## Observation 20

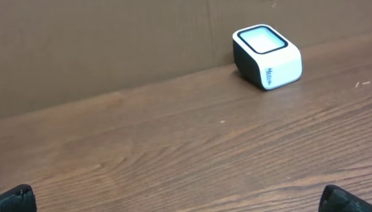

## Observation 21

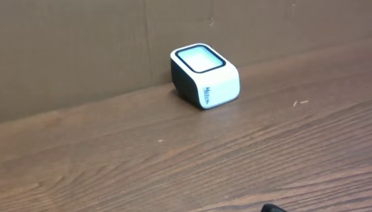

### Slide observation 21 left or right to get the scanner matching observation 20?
Right

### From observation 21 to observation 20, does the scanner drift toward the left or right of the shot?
Right

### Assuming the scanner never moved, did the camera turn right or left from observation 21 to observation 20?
Left

